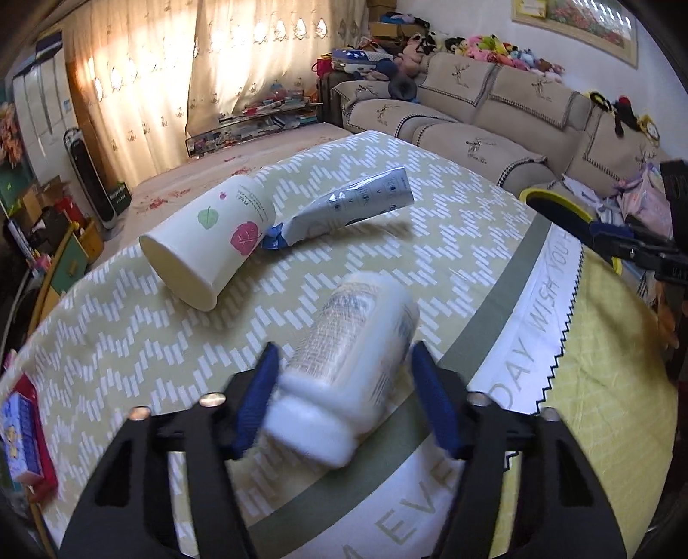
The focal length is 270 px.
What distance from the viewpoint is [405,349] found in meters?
0.11

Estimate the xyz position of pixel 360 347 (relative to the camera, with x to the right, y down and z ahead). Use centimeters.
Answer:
(0.7, 2.4, 9.7)

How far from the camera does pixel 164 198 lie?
1.39 m

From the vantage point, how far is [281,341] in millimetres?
147

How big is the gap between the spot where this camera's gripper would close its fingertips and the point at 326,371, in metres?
0.04

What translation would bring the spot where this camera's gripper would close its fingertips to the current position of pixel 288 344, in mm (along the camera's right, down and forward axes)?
(-30, 0, 15)

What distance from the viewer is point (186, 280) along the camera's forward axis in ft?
0.45

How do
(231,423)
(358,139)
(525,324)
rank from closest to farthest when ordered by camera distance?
(231,423) < (525,324) < (358,139)

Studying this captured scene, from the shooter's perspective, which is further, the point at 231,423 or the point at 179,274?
the point at 179,274

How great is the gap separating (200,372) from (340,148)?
0.861ft

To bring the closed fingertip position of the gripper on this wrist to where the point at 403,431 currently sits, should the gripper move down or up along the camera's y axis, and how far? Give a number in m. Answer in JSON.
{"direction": "down", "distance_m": 0.038}

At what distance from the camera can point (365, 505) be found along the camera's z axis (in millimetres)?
89

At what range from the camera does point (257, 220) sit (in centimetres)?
16.2

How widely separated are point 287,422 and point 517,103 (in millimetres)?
1925

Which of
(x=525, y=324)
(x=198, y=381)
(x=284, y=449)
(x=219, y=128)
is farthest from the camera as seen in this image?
(x=219, y=128)

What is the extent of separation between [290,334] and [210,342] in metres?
0.05

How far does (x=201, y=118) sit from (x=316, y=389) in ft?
8.82

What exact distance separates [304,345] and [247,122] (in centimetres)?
245.7

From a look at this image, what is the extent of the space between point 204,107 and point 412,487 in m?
2.77

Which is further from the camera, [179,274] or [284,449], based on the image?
[179,274]

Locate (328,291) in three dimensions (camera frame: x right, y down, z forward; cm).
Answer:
(-0.8, 0.5, 17.0)

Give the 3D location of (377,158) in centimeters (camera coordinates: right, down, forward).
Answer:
(4.1, -14.4, 27.8)

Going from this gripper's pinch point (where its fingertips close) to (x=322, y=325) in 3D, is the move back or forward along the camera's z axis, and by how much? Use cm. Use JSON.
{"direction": "back", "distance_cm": 2.5}

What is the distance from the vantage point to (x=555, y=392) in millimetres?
116

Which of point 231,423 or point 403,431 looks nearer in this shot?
point 231,423

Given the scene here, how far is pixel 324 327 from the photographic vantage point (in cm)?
10.5

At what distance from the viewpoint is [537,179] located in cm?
88.5
